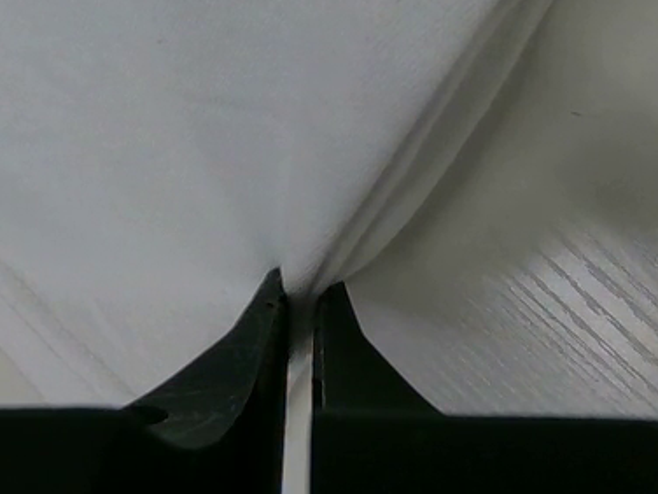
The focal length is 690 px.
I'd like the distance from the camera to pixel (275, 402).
~3.2 inches.
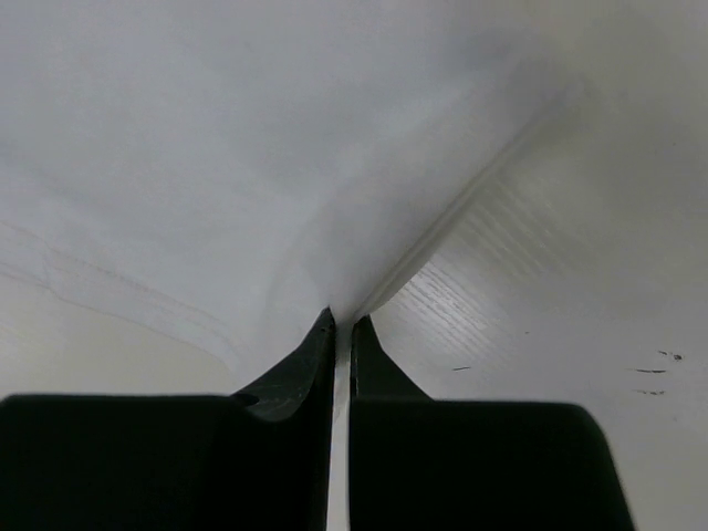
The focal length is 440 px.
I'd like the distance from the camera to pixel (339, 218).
~6.3 inches.
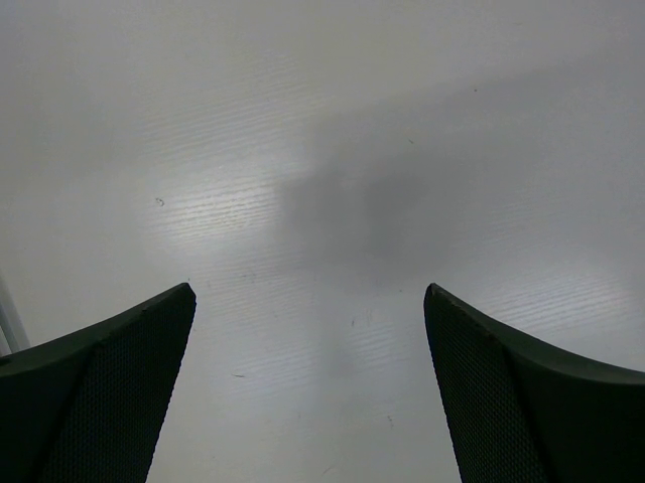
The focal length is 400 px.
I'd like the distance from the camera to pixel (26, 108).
~12.6 inches.
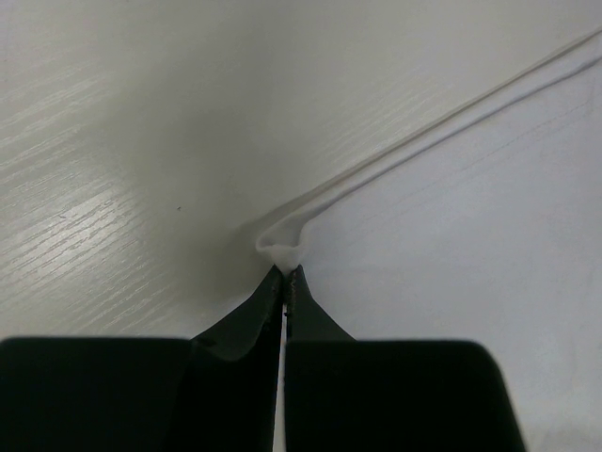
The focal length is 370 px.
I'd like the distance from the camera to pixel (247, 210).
~5.6 inches.
